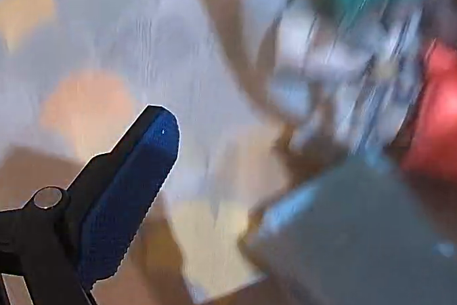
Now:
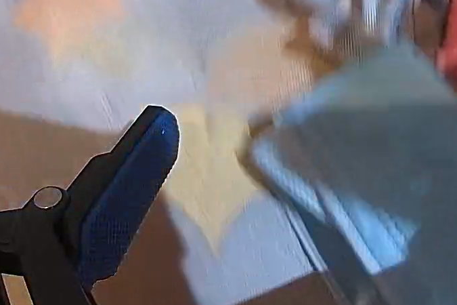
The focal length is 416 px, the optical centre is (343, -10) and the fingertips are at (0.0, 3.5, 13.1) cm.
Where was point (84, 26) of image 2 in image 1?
[101, 128]
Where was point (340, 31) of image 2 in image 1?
[319, 136]
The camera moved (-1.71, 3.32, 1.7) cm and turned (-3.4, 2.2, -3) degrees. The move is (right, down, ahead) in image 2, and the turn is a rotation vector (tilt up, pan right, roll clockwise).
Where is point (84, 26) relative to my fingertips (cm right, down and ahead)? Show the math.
Same point in image 1: (101, 128)
Lens distortion: too large to triangulate
Depth ≈ 13.9 cm
Right of the camera ≈ -10.0 cm
Down from the camera ≈ 1.4 cm
Offset = (right, down, depth) − fingertips = (-10.0, 1.4, 13.9) − (0.0, 3.5, 13.1) = (-10.0, -2.1, 0.8) cm
Between the fingers? no
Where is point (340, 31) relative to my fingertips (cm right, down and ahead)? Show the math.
Same point in image 1: (319, 136)
Lens distortion: small
Without the rotation = (319, 136) rotated by (3.4, -2.2, 3) degrees = (297, 107)
Shift in y = 107 − 31 = 76 px
Pixels from centre = 107 − (-10) = 117 px
Depth = (focal length × move down − pixels from centre × move ahead) / shift = (416 × 3.32 − 117 × 1.7) / 76 = (1381.12 − 198.9) / 76 = 1182.22 / 76 = 15.6 cm
Right of the camera = (x − centre x) × depth / focal length = (340 − 343) × 15.6 / 416 = -0.1 cm
Down from the camera = (y − centre y) × depth / focal length = (31 − (-10)) × 15.6 / 416 = 1.5 cm
Offset = (right, down, depth) − fingertips = (-0.1, 1.5, 15.6) − (0.0, 3.5, 13.1) = (-0.1, -2.0, 2.5) cm
Between the fingers? no
